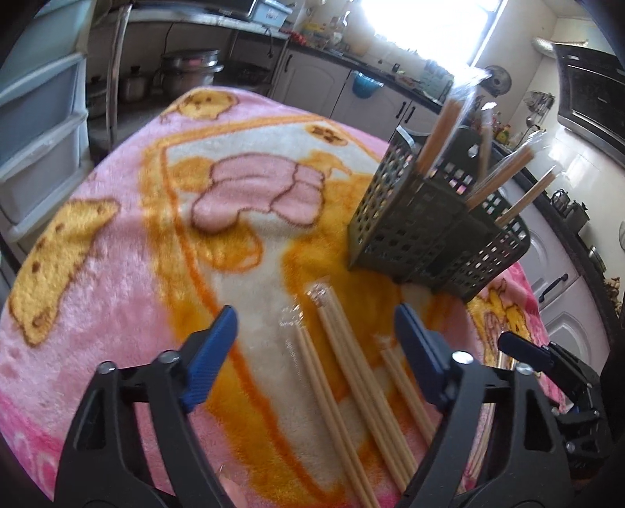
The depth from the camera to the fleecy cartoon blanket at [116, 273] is 5.3 inches.
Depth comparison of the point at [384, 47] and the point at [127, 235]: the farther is the point at [384, 47].
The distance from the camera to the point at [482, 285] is 9.0 inches.
